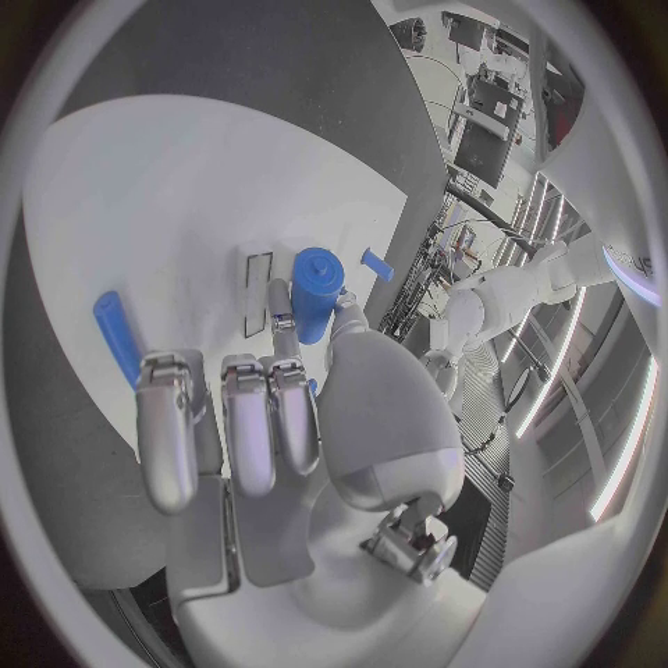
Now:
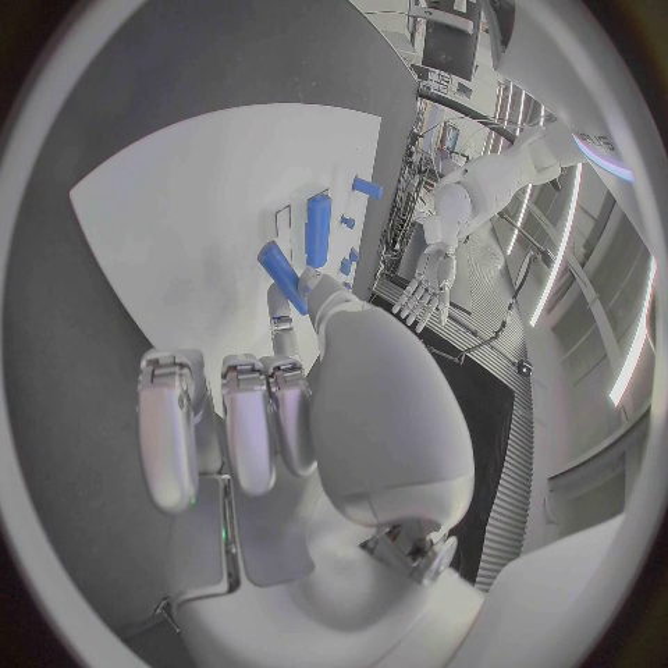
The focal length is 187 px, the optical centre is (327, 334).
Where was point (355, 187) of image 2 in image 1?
[365, 260]
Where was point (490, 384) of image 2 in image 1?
[467, 493]
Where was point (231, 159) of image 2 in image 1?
[209, 167]
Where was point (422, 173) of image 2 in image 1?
[434, 267]
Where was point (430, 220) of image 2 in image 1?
[438, 323]
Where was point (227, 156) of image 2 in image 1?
[204, 162]
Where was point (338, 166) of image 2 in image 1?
[350, 230]
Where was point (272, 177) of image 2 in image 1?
[260, 211]
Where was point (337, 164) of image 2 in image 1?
[349, 228]
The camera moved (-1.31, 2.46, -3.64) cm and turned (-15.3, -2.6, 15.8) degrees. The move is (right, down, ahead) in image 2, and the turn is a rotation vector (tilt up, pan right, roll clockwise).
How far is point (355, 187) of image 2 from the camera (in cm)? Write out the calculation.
Same point in image 1: (365, 260)
Lens distortion: too large to triangulate
Estimated depth ≈ 23.8 cm
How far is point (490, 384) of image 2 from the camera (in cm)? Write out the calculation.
Same point in image 1: (467, 493)
Lens distortion: too large to triangulate
Estimated depth ≈ 106.4 cm
